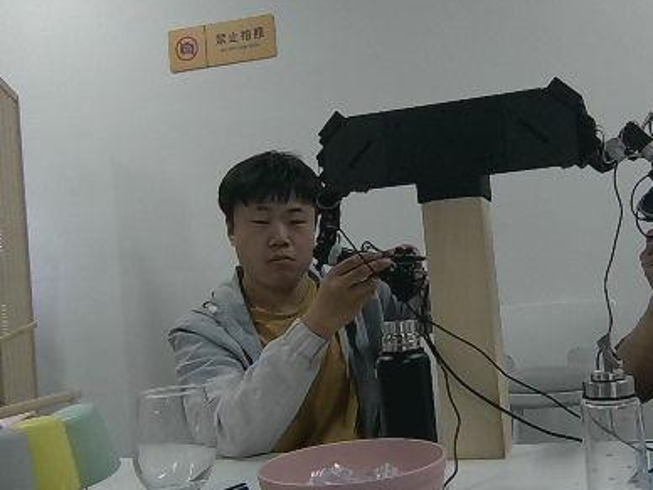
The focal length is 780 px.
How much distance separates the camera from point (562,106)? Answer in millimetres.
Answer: 1119mm
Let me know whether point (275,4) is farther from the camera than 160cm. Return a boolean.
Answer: true
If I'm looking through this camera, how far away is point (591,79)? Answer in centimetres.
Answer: 233.7cm
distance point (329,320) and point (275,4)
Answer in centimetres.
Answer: 168.4cm
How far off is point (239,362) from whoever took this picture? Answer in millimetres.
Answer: 1455mm
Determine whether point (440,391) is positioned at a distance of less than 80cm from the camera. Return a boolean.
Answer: false
